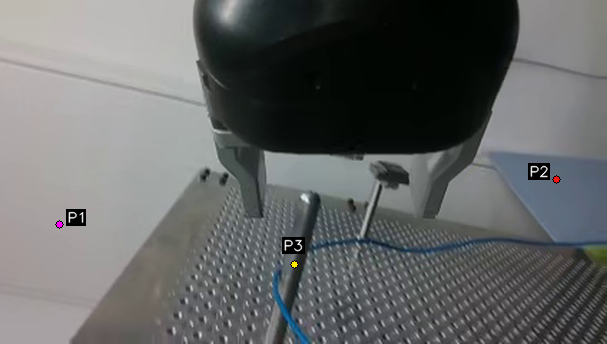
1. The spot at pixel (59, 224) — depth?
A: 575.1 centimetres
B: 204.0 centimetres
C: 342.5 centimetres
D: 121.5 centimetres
D
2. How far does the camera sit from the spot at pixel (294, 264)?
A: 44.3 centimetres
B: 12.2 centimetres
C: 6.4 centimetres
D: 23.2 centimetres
D
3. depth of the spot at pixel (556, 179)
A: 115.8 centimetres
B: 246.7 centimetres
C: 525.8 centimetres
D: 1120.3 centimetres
A
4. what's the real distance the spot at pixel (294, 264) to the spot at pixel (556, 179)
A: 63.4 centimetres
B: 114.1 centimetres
B
